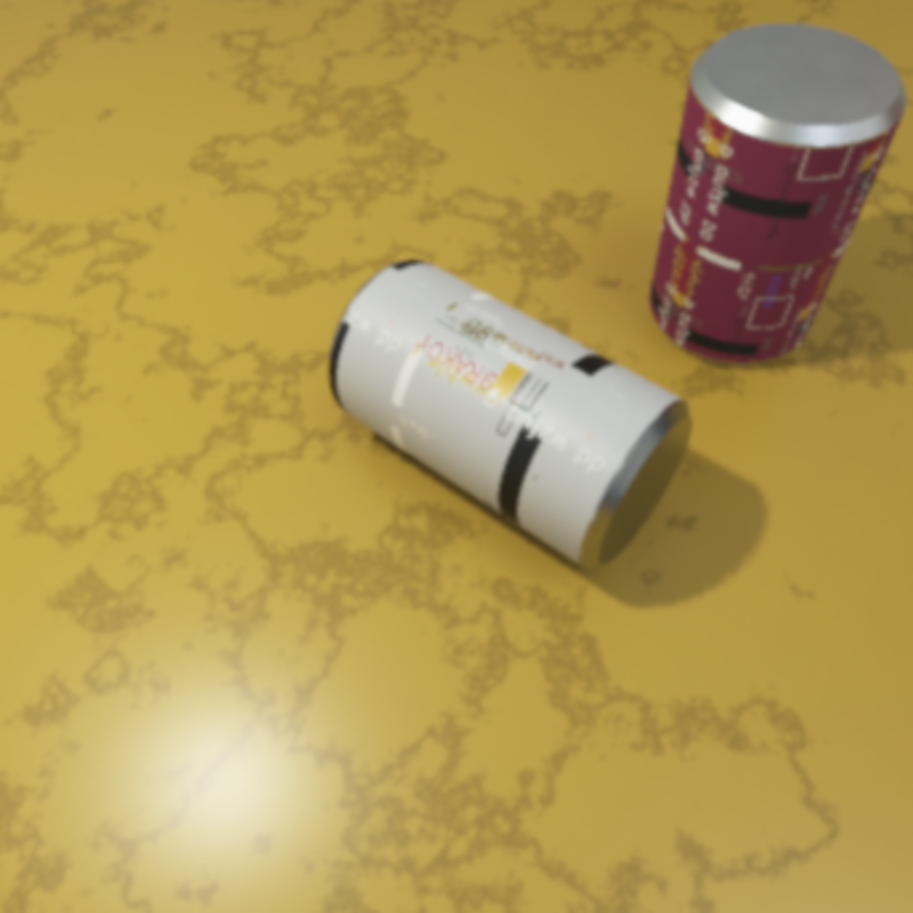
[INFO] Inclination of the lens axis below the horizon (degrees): 53
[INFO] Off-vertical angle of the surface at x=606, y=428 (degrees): 76
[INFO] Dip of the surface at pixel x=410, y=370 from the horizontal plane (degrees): 42
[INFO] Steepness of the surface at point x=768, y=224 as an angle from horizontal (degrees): 90
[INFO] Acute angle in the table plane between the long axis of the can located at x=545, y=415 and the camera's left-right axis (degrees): 40
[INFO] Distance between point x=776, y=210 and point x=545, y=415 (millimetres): 114
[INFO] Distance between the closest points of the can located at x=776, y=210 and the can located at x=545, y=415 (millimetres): 60
